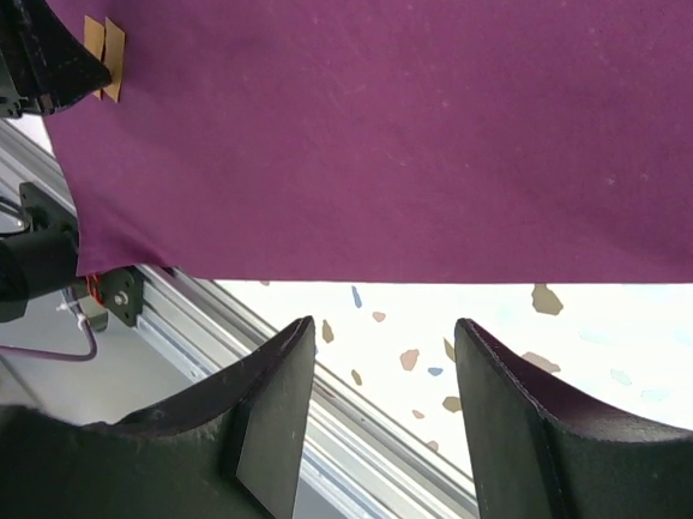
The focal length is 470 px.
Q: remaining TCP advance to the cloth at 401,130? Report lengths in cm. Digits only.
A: 13.8
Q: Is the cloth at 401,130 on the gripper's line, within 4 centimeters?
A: yes
